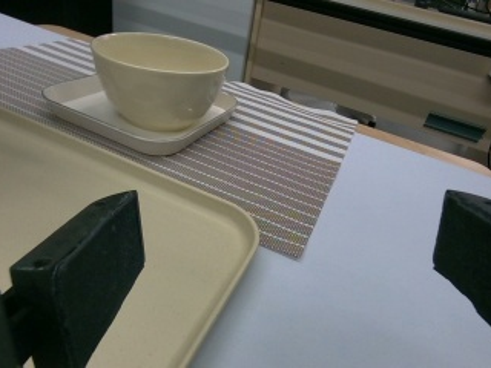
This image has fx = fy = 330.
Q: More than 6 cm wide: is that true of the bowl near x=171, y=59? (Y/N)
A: Y.
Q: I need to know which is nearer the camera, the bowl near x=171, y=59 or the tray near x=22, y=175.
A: The tray.
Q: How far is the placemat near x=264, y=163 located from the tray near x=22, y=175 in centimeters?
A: Approximately 18.6 cm.
